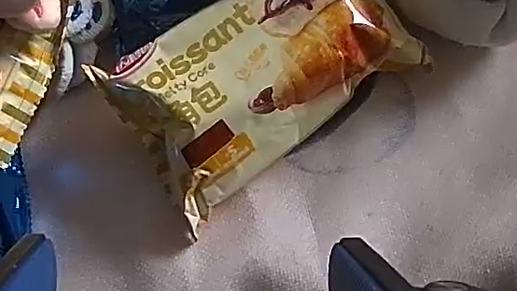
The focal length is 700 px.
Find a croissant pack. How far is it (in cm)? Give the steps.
Location: (232, 87)
Edges: (217, 2), (307, 136)
Apparent span = sqrt((307 - 217)^2 + (136 - 2)^2) = 161 px
True span ≈ 6.1 cm
Depth = focal length * true span / apparent span = 700 * 6.1 / 161 = 26.5 cm
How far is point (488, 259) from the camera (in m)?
0.23
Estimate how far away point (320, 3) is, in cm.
25.3
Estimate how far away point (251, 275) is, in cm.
25.2
